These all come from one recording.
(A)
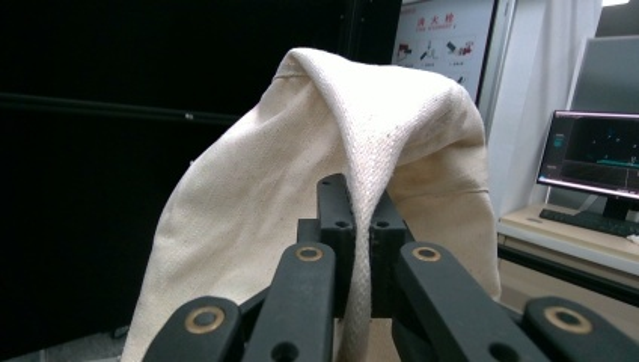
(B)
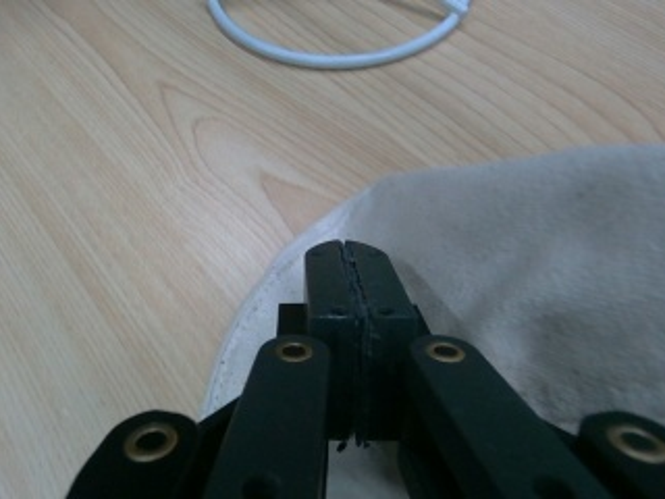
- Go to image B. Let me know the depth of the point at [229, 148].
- 18 cm
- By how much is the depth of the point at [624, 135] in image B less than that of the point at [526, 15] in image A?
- 95 cm
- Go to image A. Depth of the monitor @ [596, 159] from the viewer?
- 131 cm
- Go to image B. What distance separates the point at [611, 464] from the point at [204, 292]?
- 12 cm
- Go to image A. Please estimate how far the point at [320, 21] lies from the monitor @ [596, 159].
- 125 cm
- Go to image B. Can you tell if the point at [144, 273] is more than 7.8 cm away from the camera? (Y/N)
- Y
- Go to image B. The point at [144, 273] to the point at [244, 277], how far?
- 4 cm
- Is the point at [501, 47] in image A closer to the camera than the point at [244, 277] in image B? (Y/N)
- N
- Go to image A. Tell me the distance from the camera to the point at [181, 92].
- 112 cm
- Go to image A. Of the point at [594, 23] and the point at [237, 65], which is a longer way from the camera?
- the point at [594, 23]
